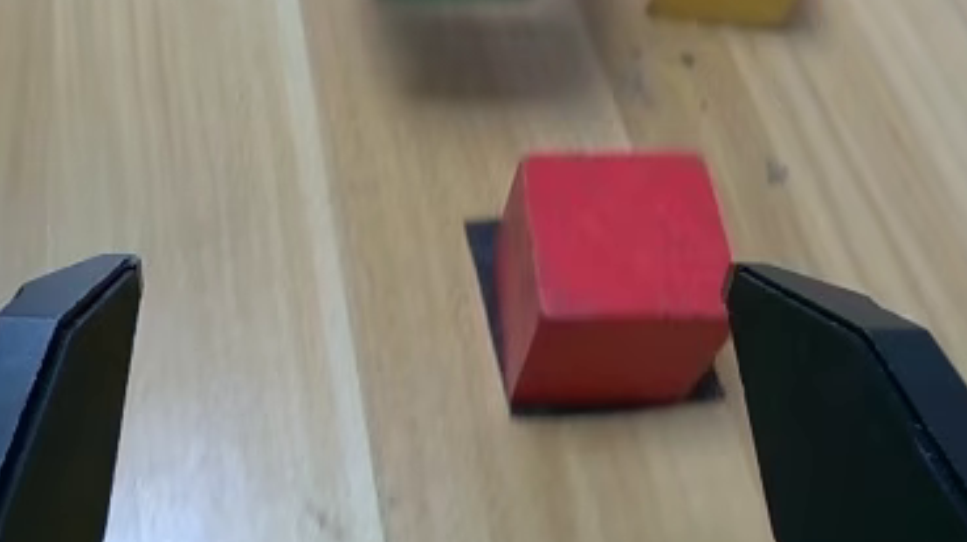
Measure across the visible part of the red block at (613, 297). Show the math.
Actual span: about 5.3 cm
Opposite edges: (613, 153), (613, 407)
Apparent span = 407 - 153 = 254 px
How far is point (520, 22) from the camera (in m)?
0.283
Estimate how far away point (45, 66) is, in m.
0.267
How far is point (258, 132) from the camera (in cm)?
25.9
